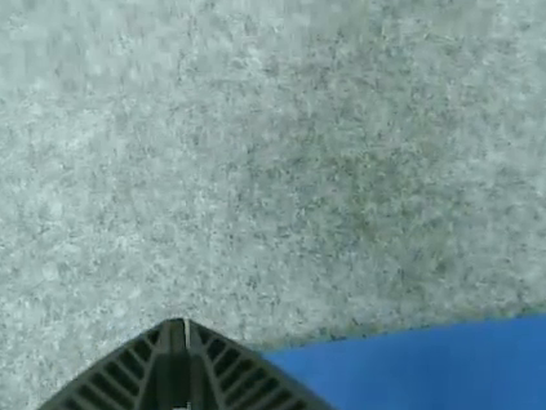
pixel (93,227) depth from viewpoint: 0.226m.
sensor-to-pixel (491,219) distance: 0.226m.
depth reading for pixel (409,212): 0.227m.
